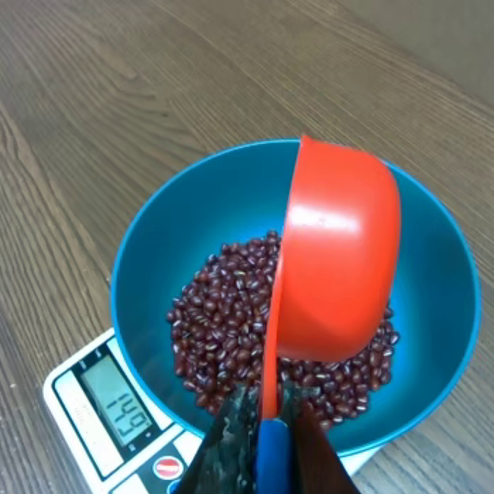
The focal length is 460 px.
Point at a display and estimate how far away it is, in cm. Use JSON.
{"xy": [124, 415], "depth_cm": 25.8}
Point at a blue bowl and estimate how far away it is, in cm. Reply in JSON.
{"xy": [219, 203], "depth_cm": 26.9}
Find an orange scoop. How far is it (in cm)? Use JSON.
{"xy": [342, 223], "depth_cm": 11.5}
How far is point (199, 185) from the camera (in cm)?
25.4
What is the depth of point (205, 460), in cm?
6.6
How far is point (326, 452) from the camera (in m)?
0.068
